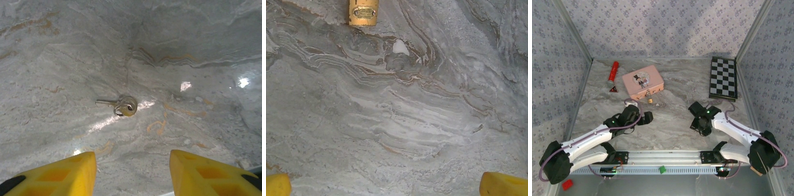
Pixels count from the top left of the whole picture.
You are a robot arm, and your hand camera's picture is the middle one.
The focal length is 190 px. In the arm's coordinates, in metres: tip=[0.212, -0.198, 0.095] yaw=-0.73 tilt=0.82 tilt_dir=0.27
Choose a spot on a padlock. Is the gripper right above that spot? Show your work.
Padlock: at (363, 10)
Where the gripper would land: (335, 169)
Gap right in the picture ≈ 0.012 m
Gap up in the picture ≈ 0.142 m
Picture right, in the arm's axes = (cos(yaw), sin(yaw)) = (cos(-0.73), sin(-0.73)) = (0.745, -0.667)
Picture up, in the arm's axes = (-sin(yaw), cos(yaw)) = (0.667, 0.745)
Move = gap right · picture right + gap up · picture up = 0.012 · (0.745, -0.667) + 0.142 · (0.667, 0.745) = (0.104, 0.098) m
New position = tip + move = (0.212, -0.198) + (0.104, 0.098) = (0.316, -0.100) m
Length of the move = √(0.104² + 0.098²) = 0.143 m
Lined up (within 0.02 m)? 0.143 ≥ 0.02, so no
